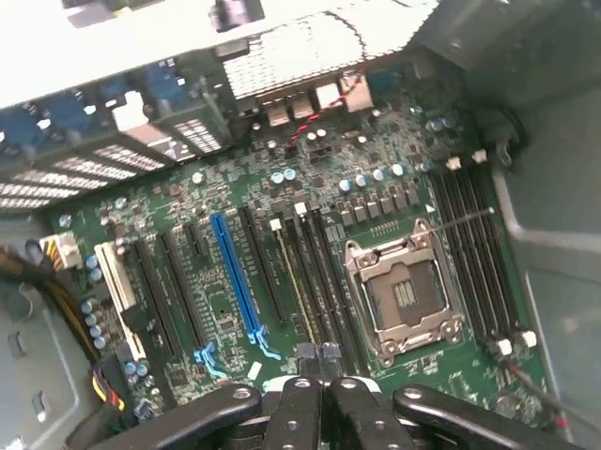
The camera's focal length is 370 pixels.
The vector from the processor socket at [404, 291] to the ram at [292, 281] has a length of 3.4 inches.
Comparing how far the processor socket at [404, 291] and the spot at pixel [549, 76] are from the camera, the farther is the processor socket at [404, 291].
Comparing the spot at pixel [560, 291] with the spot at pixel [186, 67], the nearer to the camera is the spot at pixel [186, 67].
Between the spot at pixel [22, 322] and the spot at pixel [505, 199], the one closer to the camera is the spot at pixel [22, 322].
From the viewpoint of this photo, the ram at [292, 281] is 10.9 inches away.
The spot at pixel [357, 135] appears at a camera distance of 10.8 inches.
